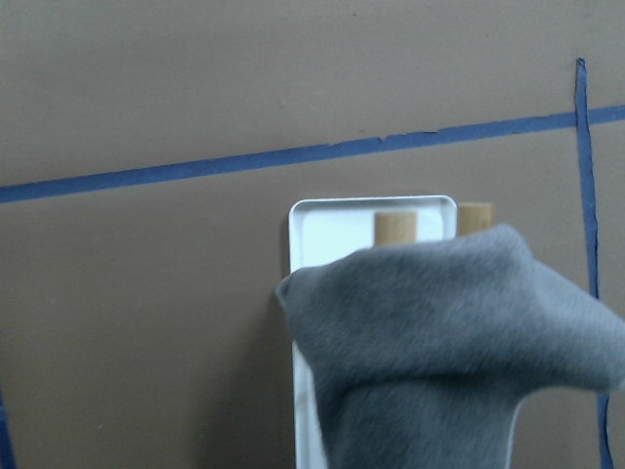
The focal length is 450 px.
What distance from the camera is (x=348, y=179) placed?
291mm

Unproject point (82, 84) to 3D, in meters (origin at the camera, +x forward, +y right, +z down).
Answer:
(0.277, -0.141, -0.093)

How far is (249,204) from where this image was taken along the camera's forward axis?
0.289 meters

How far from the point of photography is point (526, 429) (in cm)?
31.3

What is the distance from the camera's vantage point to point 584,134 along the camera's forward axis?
0.980 feet

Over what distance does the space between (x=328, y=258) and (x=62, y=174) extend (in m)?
0.174

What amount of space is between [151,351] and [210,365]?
39 mm

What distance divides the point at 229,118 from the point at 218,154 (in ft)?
0.077

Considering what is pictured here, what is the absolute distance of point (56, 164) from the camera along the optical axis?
0.917 ft

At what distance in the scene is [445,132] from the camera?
0.961ft

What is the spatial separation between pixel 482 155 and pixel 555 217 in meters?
0.065

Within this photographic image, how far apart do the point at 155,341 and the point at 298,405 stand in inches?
4.01

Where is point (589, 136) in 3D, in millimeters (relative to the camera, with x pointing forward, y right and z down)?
(299, 182, -67)

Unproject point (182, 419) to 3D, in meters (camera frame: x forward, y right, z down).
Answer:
(0.297, -0.086, 0.119)

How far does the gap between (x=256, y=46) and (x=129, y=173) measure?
0.111m

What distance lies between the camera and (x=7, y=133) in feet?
0.906

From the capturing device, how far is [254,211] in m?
0.289

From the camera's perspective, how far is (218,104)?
283mm
